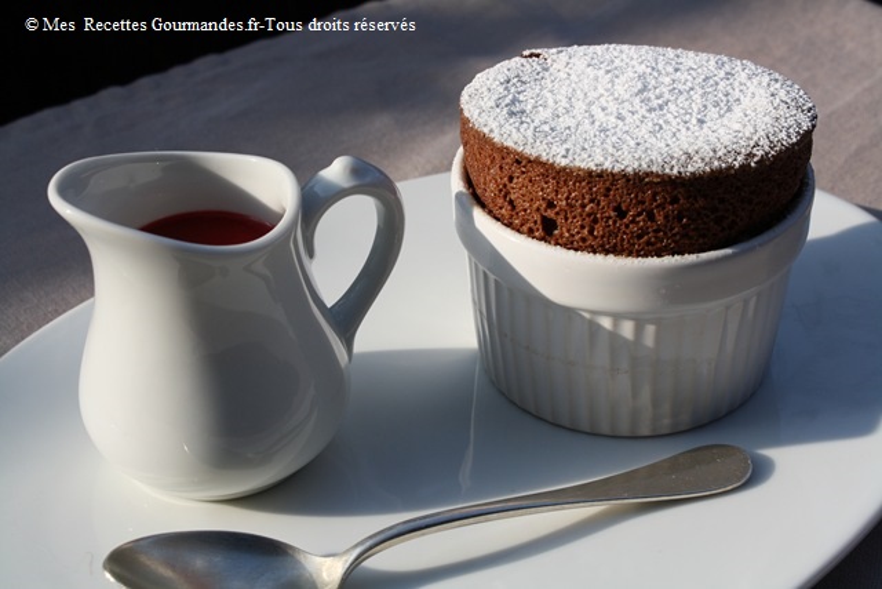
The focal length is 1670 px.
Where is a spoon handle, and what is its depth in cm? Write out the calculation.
Position in the image: (585, 494)
Endpoints: (347, 549), (750, 461)
Size in the image = sqrt((750 - 347)**2 + (549 - 461)**2) = 412 px
Physical size ~ 9.8 cm
Depth = focal length * physical size / size in the image = 1670 * 9.8 / 412 = 39.7 cm
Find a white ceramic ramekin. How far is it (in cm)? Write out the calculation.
Position in the image: (624, 323)
Endpoints: (476, 317), (776, 328)
Size in the image = sqrt((776 - 476)**2 + (328 - 317)**2) = 300 px
Physical size ~ 7.5 cm
Depth = focal length * physical size / size in the image = 1670 * 7.5 / 300 = 41.8 cm
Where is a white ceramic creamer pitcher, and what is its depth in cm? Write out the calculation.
Position in the image: (217, 317)
Endpoints: (208, 497), (222, 155)
Size in the image = sqrt((222 - 208)**2 + (497 - 155)**2) = 342 px
Physical size ~ 8.0 cm
Depth = focal length * physical size / size in the image = 1670 * 8.0 / 342 = 39.1 cm
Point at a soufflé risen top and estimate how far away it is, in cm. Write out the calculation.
Position in the image: (634, 148)
Endpoints: (463, 142), (811, 153)
Size in the image = sqrt((811 - 463)**2 + (153 - 142)**2) = 348 px
Physical size ~ 8.4 cm
Depth = focal length * physical size / size in the image = 1670 * 8.4 / 348 = 40.3 cm
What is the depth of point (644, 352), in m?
0.412
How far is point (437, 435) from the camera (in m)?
0.426
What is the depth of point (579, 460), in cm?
41.7
